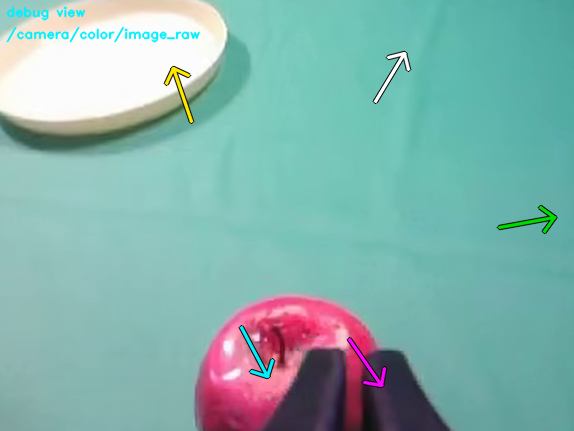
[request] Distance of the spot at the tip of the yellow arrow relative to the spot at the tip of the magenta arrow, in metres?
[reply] 0.526
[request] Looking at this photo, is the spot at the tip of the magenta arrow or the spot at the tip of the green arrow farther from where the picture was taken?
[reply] spot at the tip of the green arrow
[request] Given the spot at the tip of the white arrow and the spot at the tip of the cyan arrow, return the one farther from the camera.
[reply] spot at the tip of the white arrow
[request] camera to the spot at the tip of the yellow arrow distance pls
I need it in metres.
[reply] 0.600
